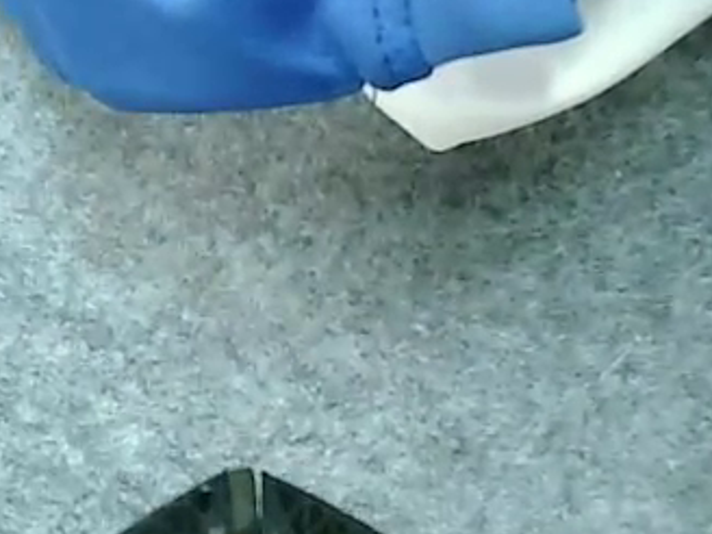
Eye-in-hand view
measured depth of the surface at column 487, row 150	0.173 meters
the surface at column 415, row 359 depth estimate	0.185 meters
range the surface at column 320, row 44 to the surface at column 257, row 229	0.056 meters
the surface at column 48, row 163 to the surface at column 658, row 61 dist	0.106 meters
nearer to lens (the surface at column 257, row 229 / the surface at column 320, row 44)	the surface at column 320, row 44
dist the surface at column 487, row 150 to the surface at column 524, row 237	0.017 meters
